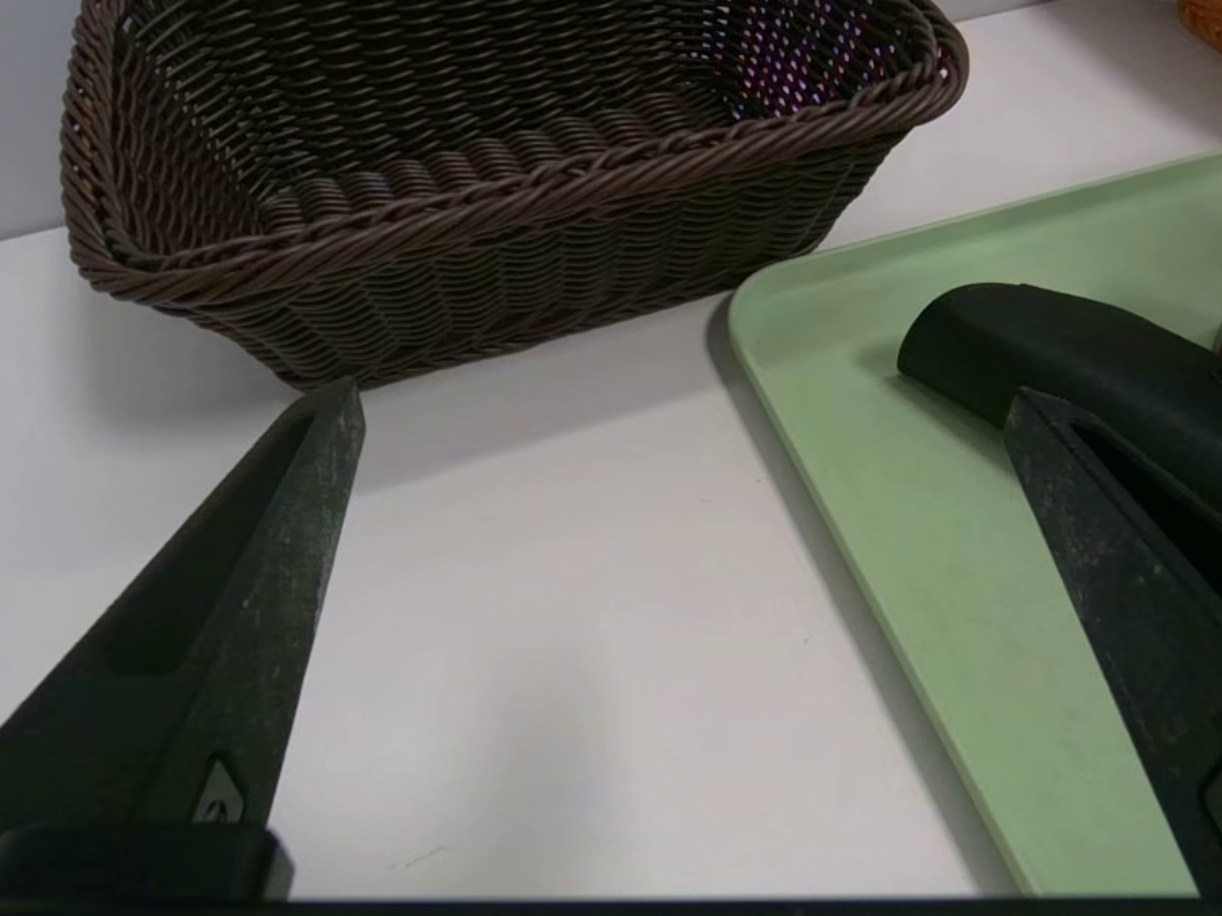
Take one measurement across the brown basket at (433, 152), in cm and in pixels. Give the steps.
Real size ≈ 27.2 cm
Edges: (63, 167), (873, 167)
Size in pixels = 873 − 63 = 810 px
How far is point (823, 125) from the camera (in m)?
0.27
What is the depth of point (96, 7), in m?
0.33
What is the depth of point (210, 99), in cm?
37.5
